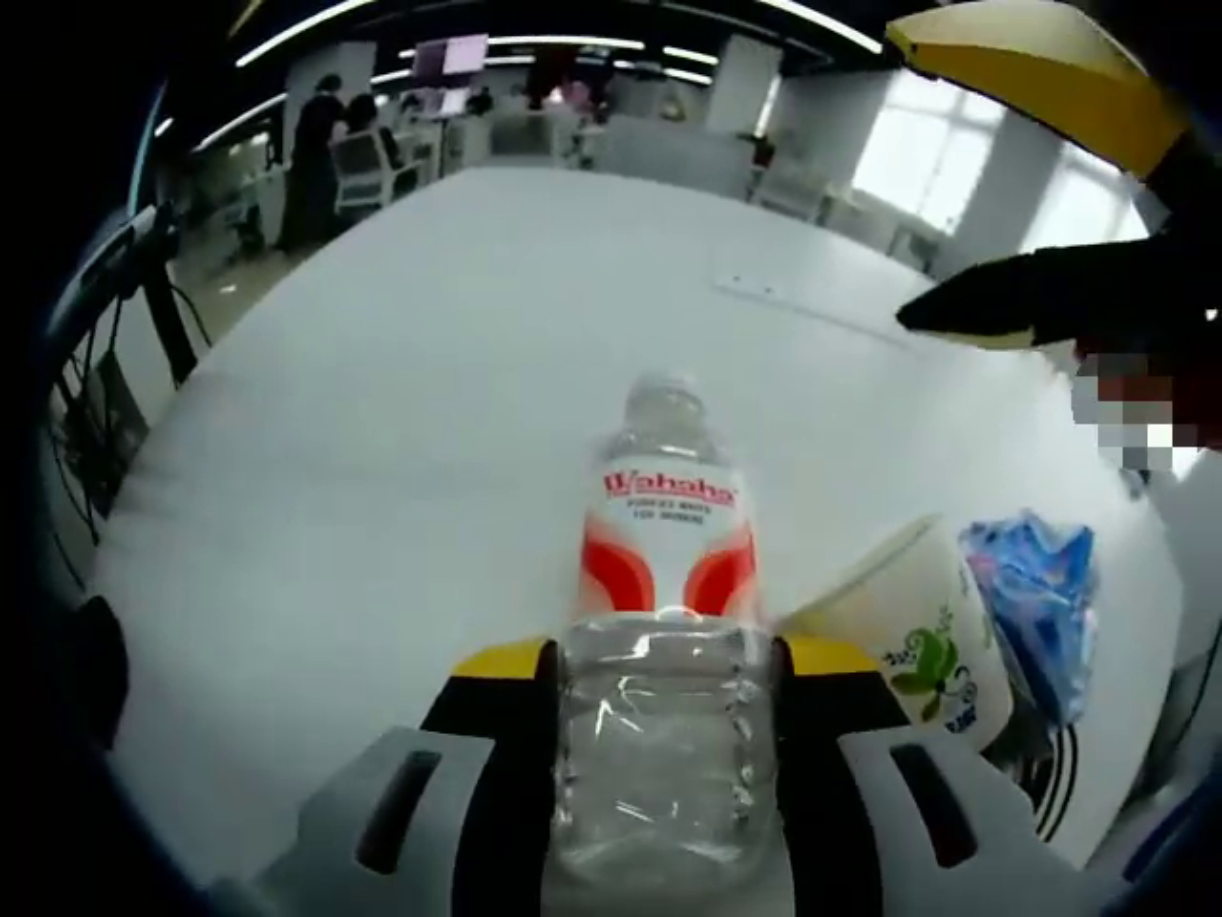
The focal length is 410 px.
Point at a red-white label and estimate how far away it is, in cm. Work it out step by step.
Pixel: (669, 530)
Endpoints: (585, 534), (753, 540)
Size in the image = √((753 − 585)² + (540 − 534)²) = 168 px
Physical size ≈ 4.3 cm
Distance from the camera = focal length × physical size / size in the image = 410 × 4.3 / 168 = 10.5 cm
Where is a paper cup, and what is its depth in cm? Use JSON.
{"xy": [909, 606], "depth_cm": 9.3}
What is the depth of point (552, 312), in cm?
26.5
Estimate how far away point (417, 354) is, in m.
0.211
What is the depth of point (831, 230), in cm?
248.0
